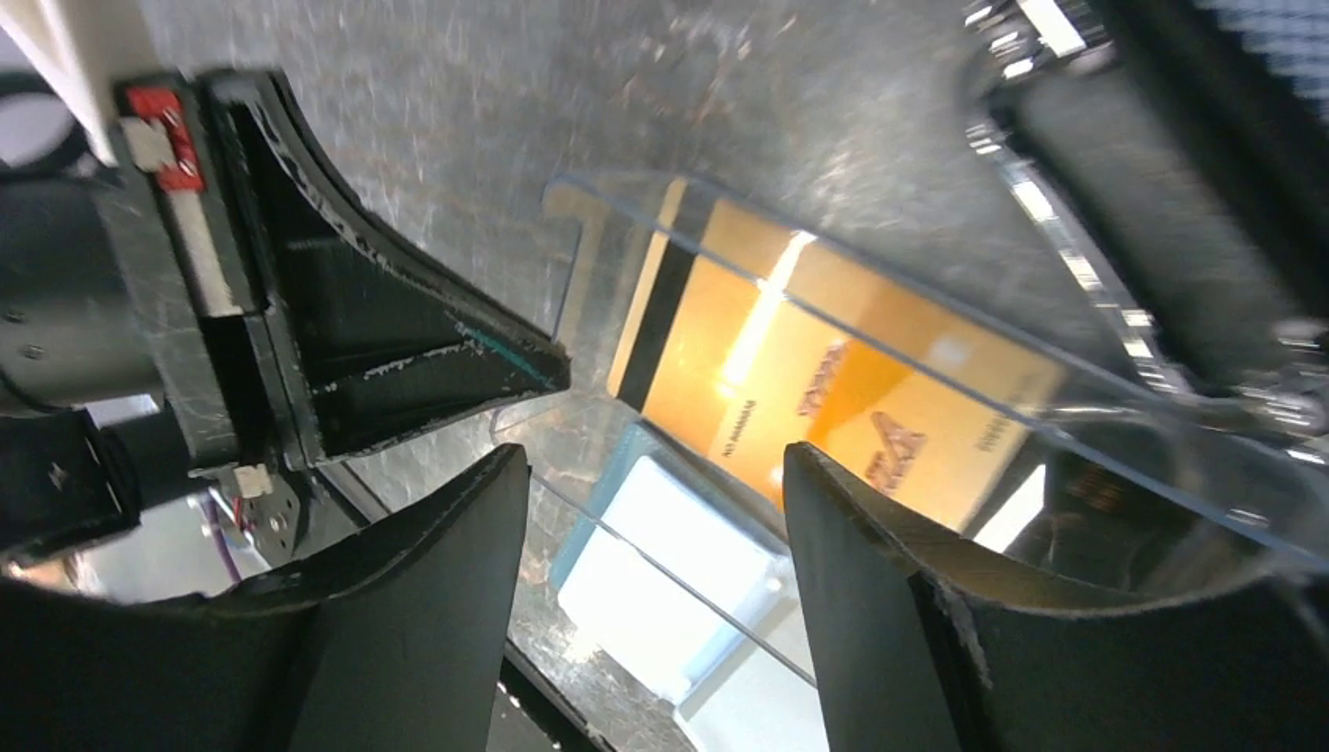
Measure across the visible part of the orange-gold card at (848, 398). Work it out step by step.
Physical size ≈ 13.6 cm
Edge pixels: (636, 290), (999, 475)
Size in the image = √((999 − 636)² + (475 − 290)²) = 407 px
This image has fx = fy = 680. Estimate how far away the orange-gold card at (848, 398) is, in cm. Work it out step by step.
Distance from the camera = focal length × physical size ÷ size in the image = 680 × 13.6 ÷ 407 = 22.7 cm
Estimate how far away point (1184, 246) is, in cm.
16.0
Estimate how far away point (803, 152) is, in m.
0.205
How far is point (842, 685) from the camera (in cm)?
10.3
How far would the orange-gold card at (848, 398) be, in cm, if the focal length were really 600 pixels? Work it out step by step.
Distance from the camera = focal length × physical size ÷ size in the image = 600 × 13.6 ÷ 407 = 20.0 cm
